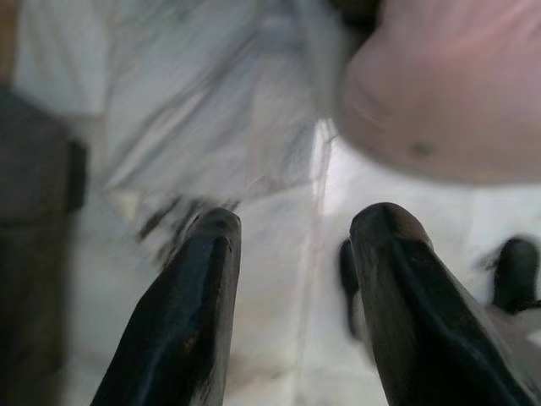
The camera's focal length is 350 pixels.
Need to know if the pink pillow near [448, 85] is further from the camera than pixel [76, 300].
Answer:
Nope
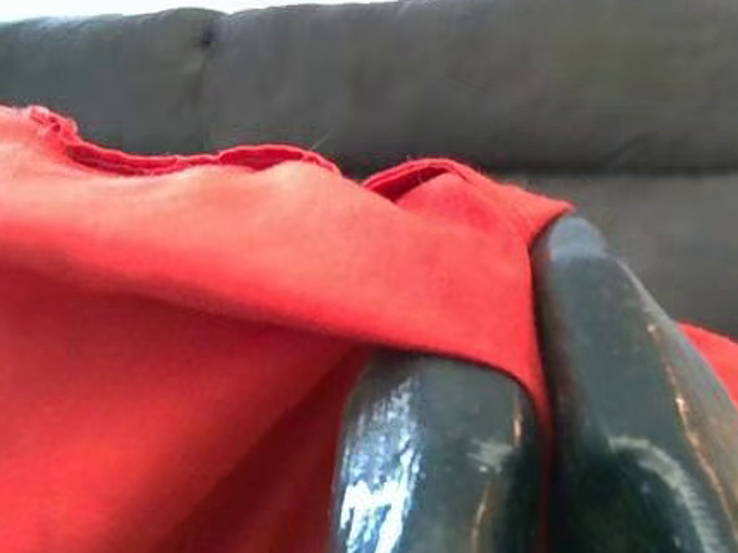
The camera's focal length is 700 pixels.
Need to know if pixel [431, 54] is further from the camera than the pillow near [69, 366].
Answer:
Yep
